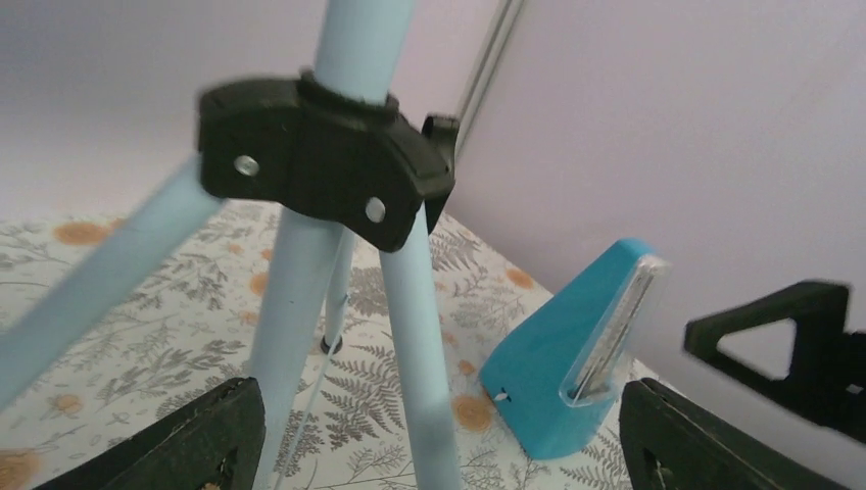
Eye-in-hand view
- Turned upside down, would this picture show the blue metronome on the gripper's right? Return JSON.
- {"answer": "no"}
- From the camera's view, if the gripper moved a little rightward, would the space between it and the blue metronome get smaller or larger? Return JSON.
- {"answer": "smaller"}
